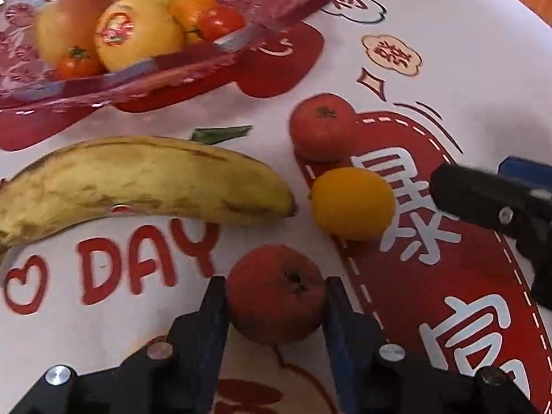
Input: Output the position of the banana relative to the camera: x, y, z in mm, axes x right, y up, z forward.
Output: (-44, 10, 132)
